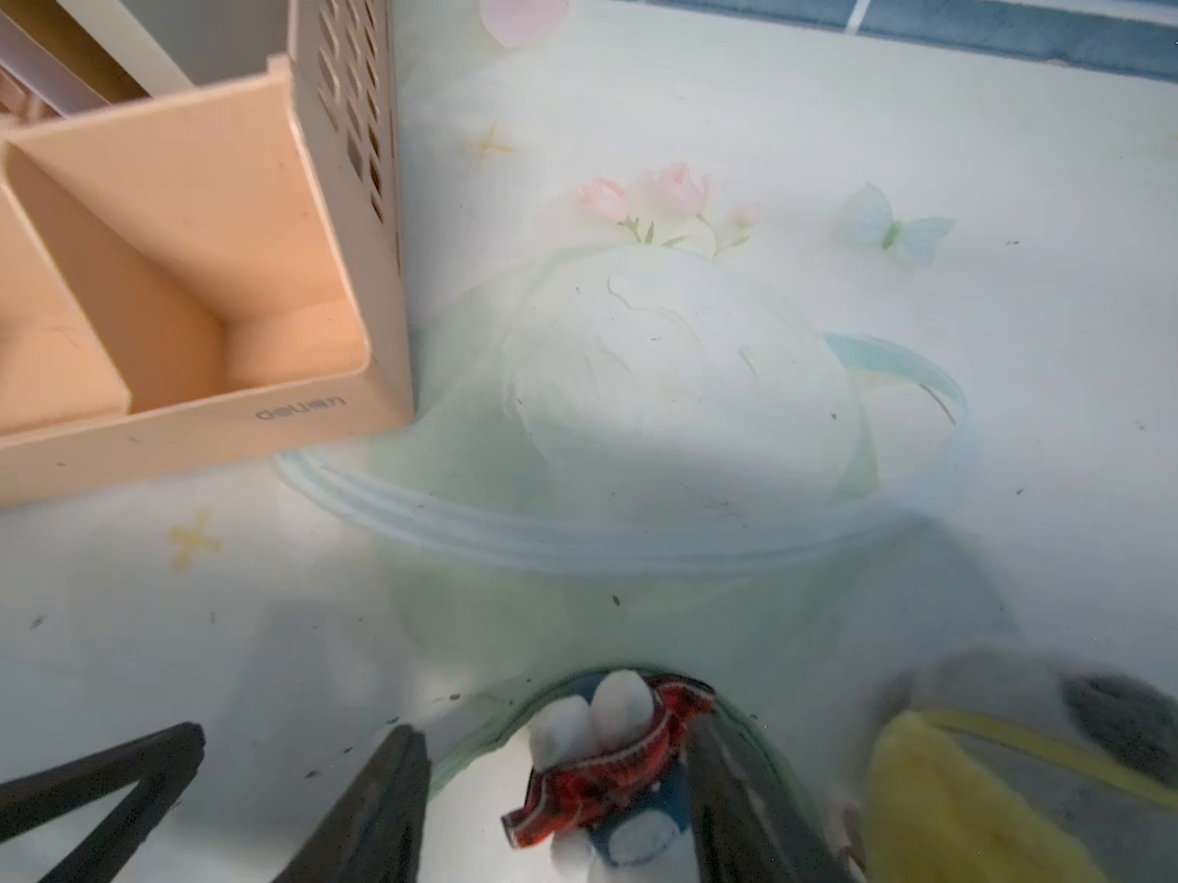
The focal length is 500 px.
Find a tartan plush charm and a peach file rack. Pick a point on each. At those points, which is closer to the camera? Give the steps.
Tartan plush charm: pixel (588, 789), depth ≈ 12.5 cm
Peach file rack: pixel (117, 292), depth ≈ 15.8 cm
Depths: 12.5 < 15.8
Closer: tartan plush charm
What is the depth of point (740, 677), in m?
0.17
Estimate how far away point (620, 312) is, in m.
0.22
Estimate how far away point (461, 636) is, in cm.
17.9
